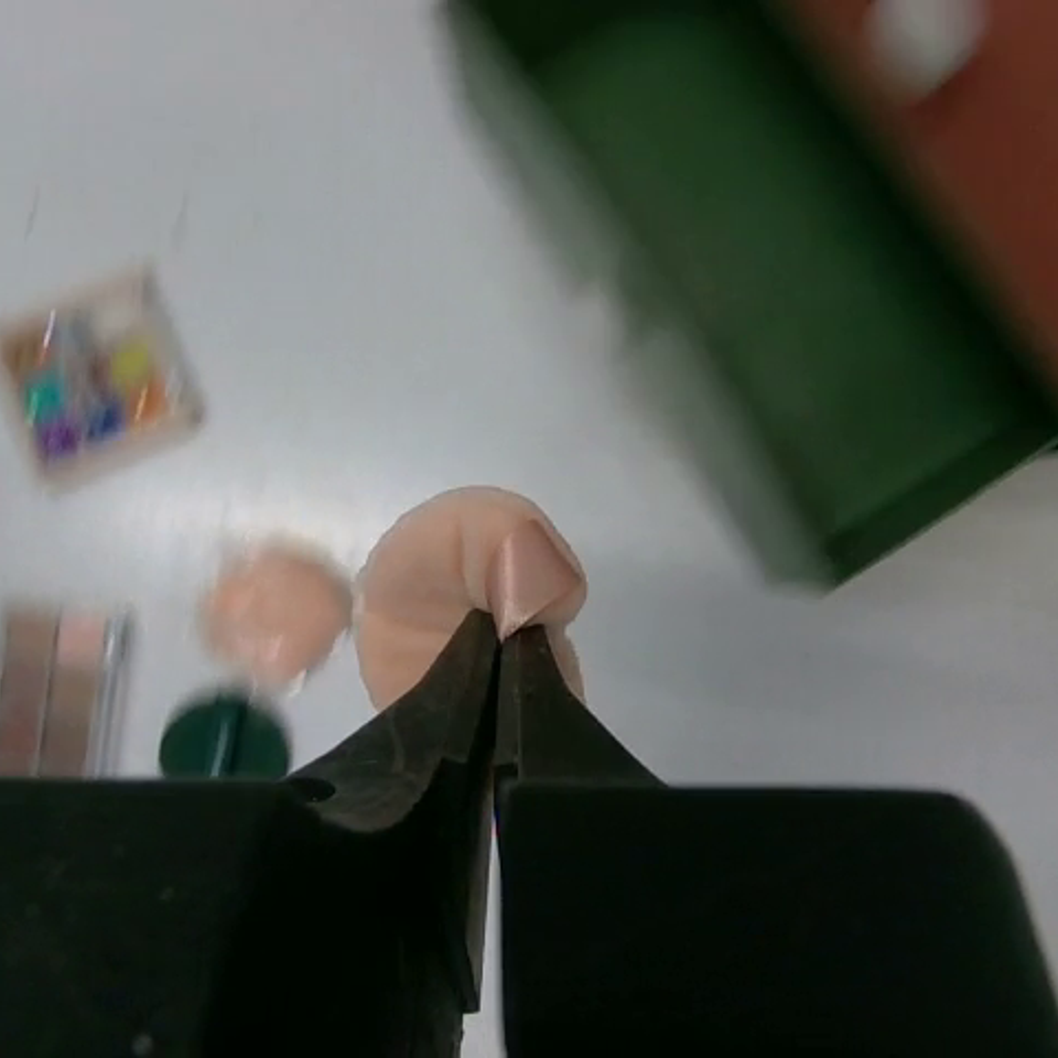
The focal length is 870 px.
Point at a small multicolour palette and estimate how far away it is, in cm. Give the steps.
Pixel: (100, 391)
Edge pixels: (11, 412), (179, 345)
Size in pixels = sqrt((179 - 11)^2 + (412 - 345)^2) = 181 px
Actual size ≈ 7.5 cm
Distance = focal length * actual size / size in pixels = 870 * 7.5 / 181 = 36.0 cm
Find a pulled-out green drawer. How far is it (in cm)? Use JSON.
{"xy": [849, 384], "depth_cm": 33.9}
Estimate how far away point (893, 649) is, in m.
0.34
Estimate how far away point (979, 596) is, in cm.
34.0
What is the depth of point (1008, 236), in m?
0.20
